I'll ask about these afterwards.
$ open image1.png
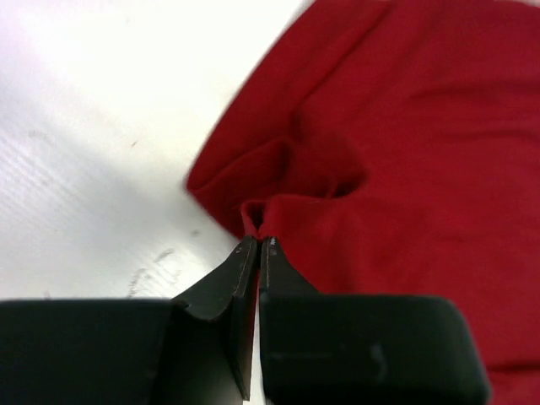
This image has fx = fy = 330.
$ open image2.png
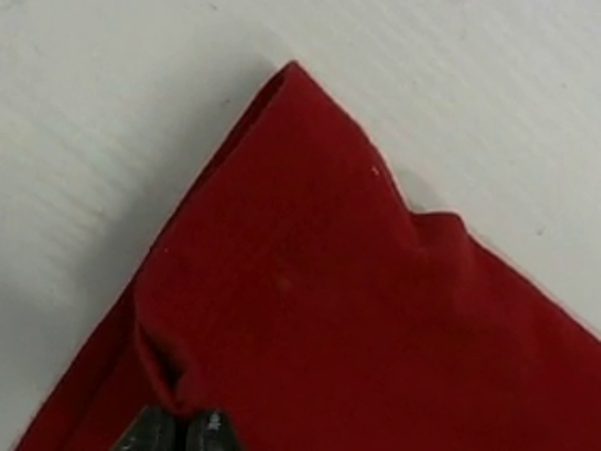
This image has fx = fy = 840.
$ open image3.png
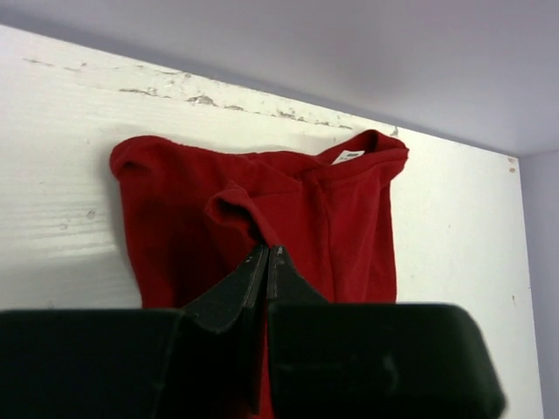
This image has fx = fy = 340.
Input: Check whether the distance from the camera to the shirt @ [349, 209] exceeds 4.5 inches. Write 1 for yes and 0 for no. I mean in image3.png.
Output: 1
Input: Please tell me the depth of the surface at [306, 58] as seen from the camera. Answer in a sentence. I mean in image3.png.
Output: Seen from the camera, the surface at [306, 58] lies at a depth of 8.9 inches.
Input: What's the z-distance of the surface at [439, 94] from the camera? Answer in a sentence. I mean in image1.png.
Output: The surface at [439, 94] appears at a camera distance of 9.5 inches.
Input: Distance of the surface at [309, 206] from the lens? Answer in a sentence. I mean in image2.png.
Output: The surface at [309, 206] appears at a camera distance of 7.9 inches.
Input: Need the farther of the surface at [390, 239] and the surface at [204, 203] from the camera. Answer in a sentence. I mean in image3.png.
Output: In terms of distance to the camera, between the surface at [390, 239] and the surface at [204, 203] the larger belongs to the surface at [390, 239].
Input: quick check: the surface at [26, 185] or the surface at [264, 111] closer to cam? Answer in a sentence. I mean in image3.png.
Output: Between the surface at [26, 185] and the surface at [264, 111], the one closer to the camera is the surface at [26, 185].
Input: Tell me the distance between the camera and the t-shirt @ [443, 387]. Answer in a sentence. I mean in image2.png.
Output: The z-distance from the camera to the t-shirt @ [443, 387] is 8.5 inches.
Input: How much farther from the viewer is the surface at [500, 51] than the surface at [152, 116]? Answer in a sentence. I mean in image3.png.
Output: The range offset of the surface at [500, 51] beyond the surface at [152, 116] is 1.5 inches.
